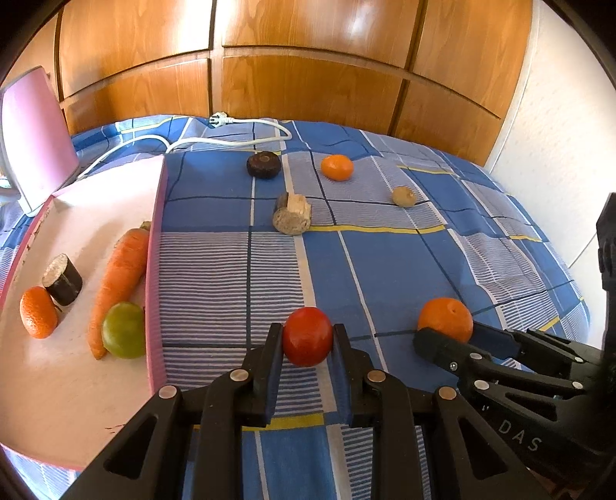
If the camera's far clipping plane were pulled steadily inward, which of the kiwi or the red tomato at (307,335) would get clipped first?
the kiwi

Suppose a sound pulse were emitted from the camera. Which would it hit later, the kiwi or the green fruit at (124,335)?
the kiwi

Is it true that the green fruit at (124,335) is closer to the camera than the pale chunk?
yes

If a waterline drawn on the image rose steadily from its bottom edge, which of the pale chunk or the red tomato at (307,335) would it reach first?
the red tomato

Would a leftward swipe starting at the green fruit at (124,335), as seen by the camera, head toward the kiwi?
no

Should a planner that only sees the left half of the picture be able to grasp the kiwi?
no

